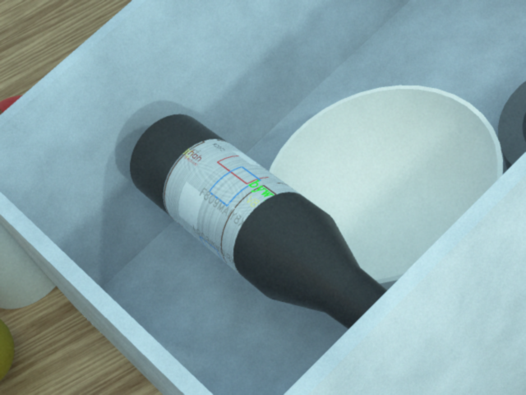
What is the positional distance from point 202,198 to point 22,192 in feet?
0.422

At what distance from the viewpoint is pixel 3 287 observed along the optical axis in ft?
2.711

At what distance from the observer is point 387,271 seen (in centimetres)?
74.6

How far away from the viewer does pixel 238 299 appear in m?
0.780

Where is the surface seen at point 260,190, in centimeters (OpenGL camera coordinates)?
(-0.1, 0.4, -67.5)

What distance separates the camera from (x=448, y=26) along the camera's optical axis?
86.5 centimetres

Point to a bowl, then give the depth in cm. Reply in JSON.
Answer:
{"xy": [393, 170], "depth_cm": 79.0}

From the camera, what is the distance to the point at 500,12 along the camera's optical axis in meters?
0.855

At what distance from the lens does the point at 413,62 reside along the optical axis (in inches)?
33.64

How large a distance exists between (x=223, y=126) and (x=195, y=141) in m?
0.111

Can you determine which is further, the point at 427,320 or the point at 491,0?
the point at 491,0

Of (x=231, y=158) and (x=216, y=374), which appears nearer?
(x=231, y=158)

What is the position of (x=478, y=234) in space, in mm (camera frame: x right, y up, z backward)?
(103, -18, -551)

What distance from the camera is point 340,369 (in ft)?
1.735

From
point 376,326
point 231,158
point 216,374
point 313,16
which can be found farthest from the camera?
point 313,16

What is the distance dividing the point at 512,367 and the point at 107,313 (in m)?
0.226

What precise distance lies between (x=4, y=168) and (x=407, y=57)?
31.4cm

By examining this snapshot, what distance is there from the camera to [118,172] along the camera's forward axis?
2.579 feet
